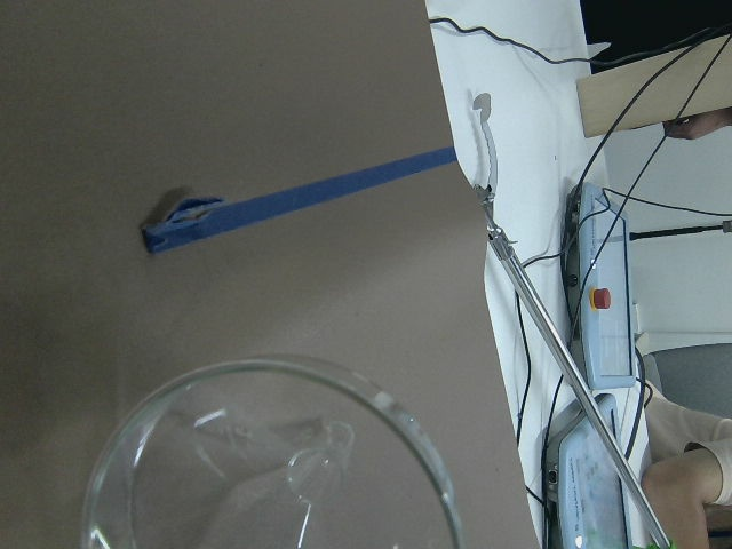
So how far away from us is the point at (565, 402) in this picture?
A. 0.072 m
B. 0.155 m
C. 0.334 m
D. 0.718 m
D
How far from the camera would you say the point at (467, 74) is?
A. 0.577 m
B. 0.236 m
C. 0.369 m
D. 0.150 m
A
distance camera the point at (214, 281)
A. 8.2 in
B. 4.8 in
A
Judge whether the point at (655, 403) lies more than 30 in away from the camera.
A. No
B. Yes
B
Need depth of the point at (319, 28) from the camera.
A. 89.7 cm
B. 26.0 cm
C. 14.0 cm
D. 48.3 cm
B
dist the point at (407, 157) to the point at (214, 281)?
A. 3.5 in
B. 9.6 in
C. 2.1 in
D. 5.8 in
D
